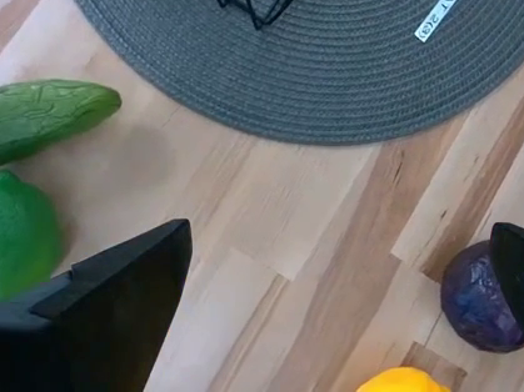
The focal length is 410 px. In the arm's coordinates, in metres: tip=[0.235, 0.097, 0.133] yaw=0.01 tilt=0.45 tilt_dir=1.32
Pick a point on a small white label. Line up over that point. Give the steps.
Small white label: pixel (428, 29)
Where the gripper would land: (301, 220)
Offset right in the image ≈ 0.085 m
Offset up in the image ≈ 0.127 m
Image right, in the arm's axes = (cos(yaw), sin(yaw)) = (cos(0.01), sin(0.01)) = (1.000, 0.010)
Image up, in the arm's axes = (-sin(yaw), cos(yaw)) = (-0.010, 1.000)
Move = offset right · image right + offset up · image up = 0.085 · (1.000, 0.010) + 0.127 · (-0.010, 1.000) = (0.084, 0.128) m
Goal = tip + move = (0.235, 0.097) + (0.084, 0.128) = (0.319, 0.225) m
Distance to move = √(0.084² + 0.128²) = 0.153 m
Lined up before moving (within 0.02 m)? 0.153 ≥ 0.02, so no
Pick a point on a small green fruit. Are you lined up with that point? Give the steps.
Small green fruit: pixel (0, 237)
Where the gripper would land: (301, 220)
Offset right in the image ≈ -0.151 m
Offset up in the image ≈ -0.006 m
Image right, in the arm's axes = (cos(yaw), sin(yaw)) = (cos(0.01), sin(0.01)) = (1.000, 0.010)
Image up, in the arm's axes = (-sin(yaw), cos(yaw)) = (-0.010, 1.000)
Move = offset right · image right + offset up · image up = -0.151 · (1.000, 0.010) + (-0.006) · (-0.010, 1.000) = (-0.151, -0.008) m
Goal = tip + move = (0.235, 0.097) + (-0.151, -0.008) = (0.084, 0.089) m
Distance to move = √((-0.151)² + (-0.008)²) = 0.151 m
Lined up (within 0.02 m)? 0.151 ≥ 0.02, so no
